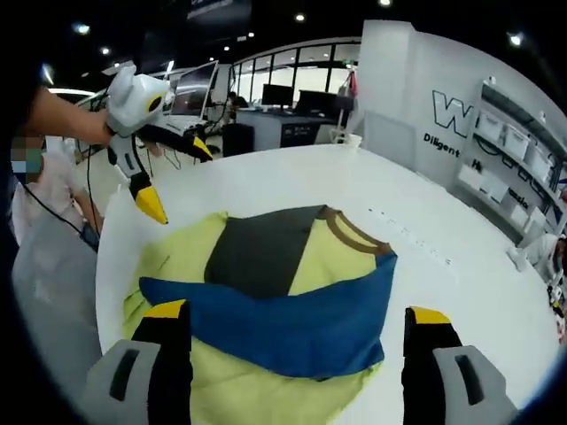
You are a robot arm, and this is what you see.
Which one is less deep in the scene, the blue panel near x=292, y=323 or the surface at x=332, y=75? Answer in a sentence. -> For the blue panel near x=292, y=323 versus the surface at x=332, y=75, closer to the camera is the blue panel near x=292, y=323.
I'm trying to figure out how much farther back the surface at x=334, y=133 is than the surface at x=197, y=365. Any idea? Round it. Answer in a sentence. -> The camera's distance to the surface at x=334, y=133 is greater than its distance to the surface at x=197, y=365 by 2.10 meters.
Tell me if the surface at x=391, y=292 is beyond 0.6 meters from the camera. (Y/N) -> N
Give the depth of the surface at x=275, y=122 relative to the camera. Round it. Answer in a sentence. -> The camera is separated from the surface at x=275, y=122 by 1.97 meters.
i need the depth for the surface at x=321, y=159
Round it. Answer in a sentence. -> From where the picture was taken, the surface at x=321, y=159 is about 0.67 meters away.
